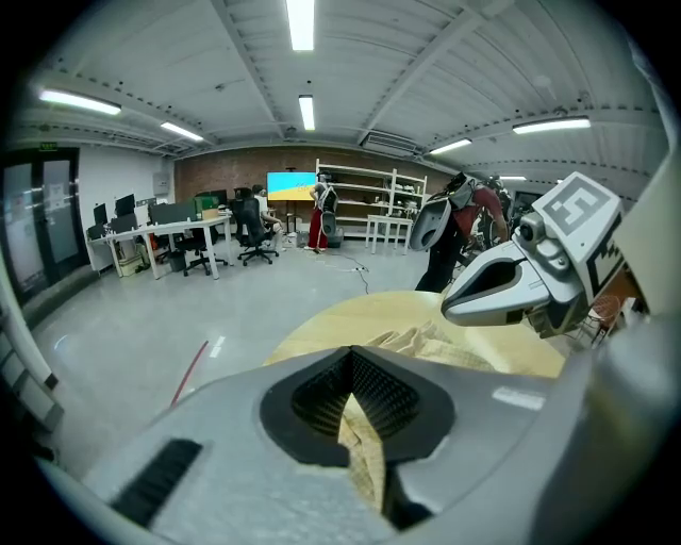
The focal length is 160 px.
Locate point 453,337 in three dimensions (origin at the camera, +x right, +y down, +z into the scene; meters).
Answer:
(0.206, 0.134, 0.261)

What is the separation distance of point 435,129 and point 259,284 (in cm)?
447.0

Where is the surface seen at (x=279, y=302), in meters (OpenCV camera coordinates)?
(-0.672, 0.348, 1.525)

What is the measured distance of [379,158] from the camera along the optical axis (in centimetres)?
404.2

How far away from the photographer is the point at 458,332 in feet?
0.890

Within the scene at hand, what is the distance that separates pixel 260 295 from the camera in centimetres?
159.7

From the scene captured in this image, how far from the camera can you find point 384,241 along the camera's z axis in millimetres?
4314

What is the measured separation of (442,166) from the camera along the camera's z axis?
13.403ft

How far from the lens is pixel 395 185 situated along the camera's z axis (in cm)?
390.6

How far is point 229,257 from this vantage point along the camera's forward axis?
85.81 inches

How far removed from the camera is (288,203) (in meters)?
4.044

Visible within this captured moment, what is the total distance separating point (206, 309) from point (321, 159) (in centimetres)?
431.3

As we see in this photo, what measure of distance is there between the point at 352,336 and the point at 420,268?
278.9 cm

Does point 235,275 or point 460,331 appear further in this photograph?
point 235,275

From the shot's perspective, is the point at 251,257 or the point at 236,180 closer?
the point at 251,257

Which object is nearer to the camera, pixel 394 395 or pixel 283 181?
pixel 394 395

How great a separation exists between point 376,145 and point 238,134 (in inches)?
142.06
